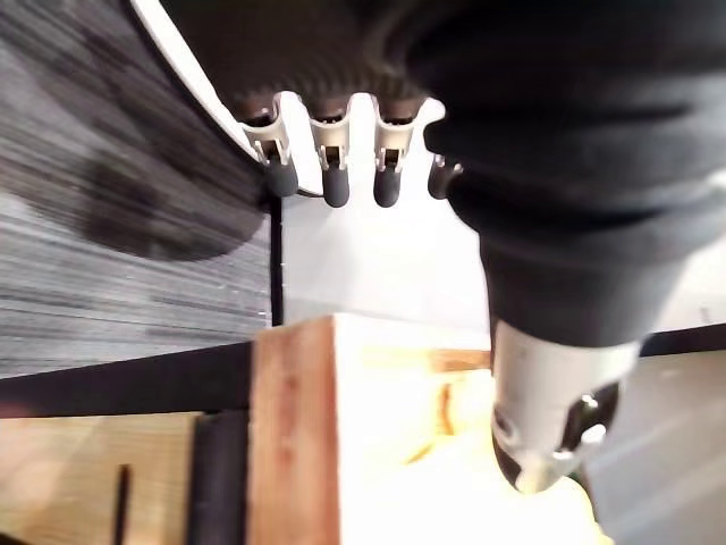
Would you say the spot at (165, 208) lies more than 160 cm from where the camera is?
1) Yes
2) No
2) No

Would you say the spot at (343, 420) lies more than 6 cm from where the camera is?
1) No
2) Yes
2) Yes

Would you say the spot at (329, 436) lies more than 7.1 cm from where the camera is?
1) Yes
2) No
1) Yes

Would you say the spot at (455, 117) lies more than 3.3 cm from where the camera is?
1) Yes
2) No
1) Yes

Would you say the spot at (334, 21) lies more than 10 cm from where the camera is?
1) Yes
2) No
2) No

